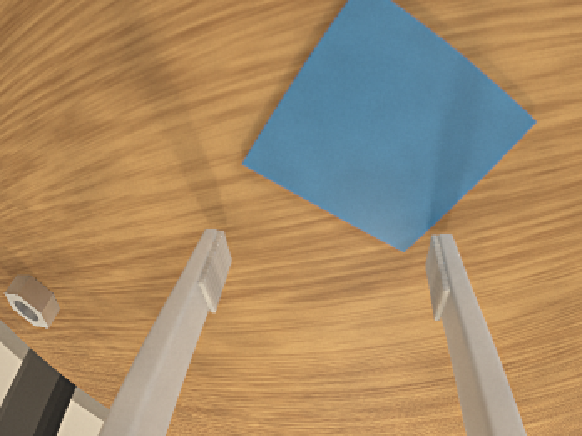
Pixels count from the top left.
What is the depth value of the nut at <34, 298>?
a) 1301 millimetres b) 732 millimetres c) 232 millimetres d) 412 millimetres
c
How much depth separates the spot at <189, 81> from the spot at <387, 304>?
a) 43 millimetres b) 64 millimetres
b
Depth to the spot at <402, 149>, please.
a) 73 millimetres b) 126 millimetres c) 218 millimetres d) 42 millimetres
b
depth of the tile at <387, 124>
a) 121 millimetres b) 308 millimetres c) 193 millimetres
a
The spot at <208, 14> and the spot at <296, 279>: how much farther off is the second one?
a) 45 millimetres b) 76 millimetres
b
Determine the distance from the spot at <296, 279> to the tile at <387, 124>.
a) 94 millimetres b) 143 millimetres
a
